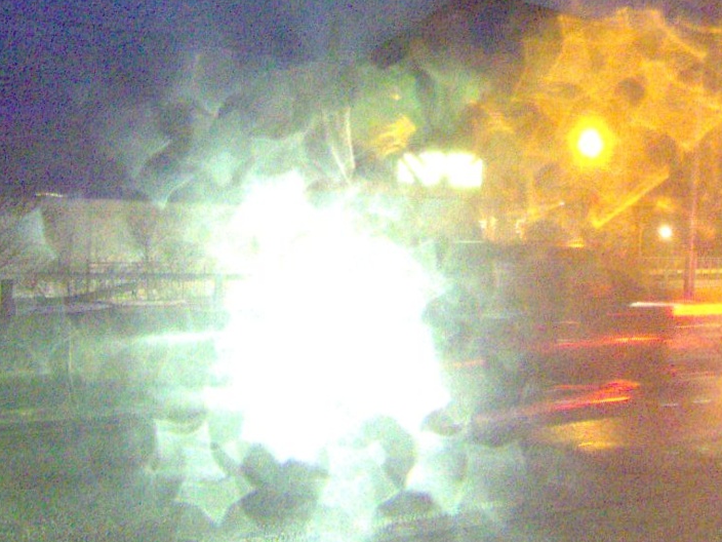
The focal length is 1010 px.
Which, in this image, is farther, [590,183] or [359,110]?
[590,183]

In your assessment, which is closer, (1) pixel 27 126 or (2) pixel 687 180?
(2) pixel 687 180

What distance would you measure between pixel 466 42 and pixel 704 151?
13939 mm

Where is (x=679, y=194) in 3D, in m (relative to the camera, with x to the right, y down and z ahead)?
(4.31, -1.04, 15.14)

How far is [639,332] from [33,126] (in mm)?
24099

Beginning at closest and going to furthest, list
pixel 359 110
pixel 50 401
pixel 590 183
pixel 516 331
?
pixel 516 331 < pixel 50 401 < pixel 359 110 < pixel 590 183

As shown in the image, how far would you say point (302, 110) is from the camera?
28888 millimetres

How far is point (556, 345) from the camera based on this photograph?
765 cm

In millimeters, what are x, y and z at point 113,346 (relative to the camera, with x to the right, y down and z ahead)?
(-2162, 636, 8624)

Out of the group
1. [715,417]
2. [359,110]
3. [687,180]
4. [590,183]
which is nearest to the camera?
[715,417]

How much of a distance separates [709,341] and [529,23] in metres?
16.1

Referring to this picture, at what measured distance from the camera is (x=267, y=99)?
85.8ft

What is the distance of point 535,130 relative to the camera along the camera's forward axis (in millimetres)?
38637

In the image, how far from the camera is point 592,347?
25.0ft

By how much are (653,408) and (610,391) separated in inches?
51.8

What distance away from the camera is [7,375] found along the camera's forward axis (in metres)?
7.99

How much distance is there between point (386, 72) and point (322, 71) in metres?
1.91

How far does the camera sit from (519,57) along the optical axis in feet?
97.4

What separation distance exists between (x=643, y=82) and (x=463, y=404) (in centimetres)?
974

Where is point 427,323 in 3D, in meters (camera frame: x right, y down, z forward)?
(0.41, 0.33, 6.96)

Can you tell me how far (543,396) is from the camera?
7.46 metres

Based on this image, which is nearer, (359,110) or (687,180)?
(687,180)

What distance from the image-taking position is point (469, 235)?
42.4 metres
